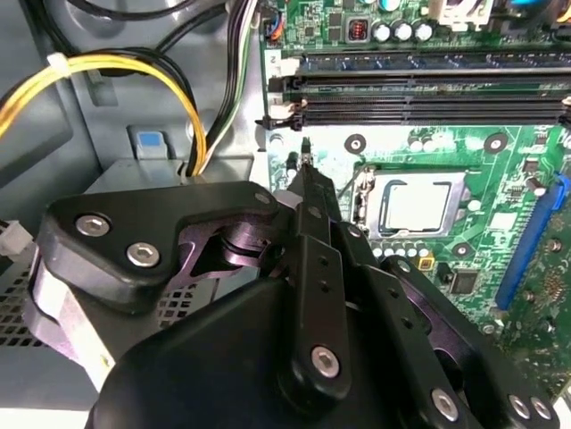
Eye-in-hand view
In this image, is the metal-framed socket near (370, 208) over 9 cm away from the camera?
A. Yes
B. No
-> A.
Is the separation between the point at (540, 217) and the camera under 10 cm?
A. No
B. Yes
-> A.
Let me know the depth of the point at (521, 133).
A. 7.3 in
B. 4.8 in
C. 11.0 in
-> A.
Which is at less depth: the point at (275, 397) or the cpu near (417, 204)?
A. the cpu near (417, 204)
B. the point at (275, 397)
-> B.
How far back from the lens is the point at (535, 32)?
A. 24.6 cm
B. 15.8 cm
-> B.
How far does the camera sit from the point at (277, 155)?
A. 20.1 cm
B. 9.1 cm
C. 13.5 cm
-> A.
